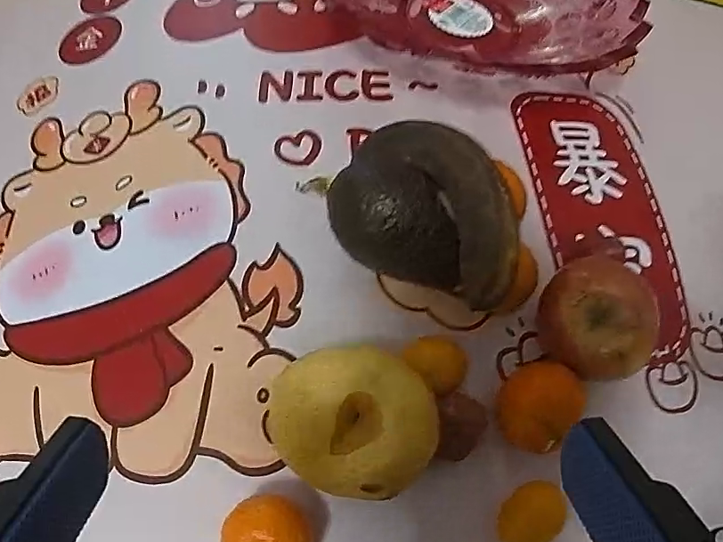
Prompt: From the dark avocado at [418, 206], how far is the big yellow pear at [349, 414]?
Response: approximately 10.8 cm

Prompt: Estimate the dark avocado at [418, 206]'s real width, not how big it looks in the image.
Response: approximately 9.4 cm

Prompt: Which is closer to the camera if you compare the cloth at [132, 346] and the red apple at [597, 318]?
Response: the red apple

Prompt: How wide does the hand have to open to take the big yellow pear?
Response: approximately 7.0 cm

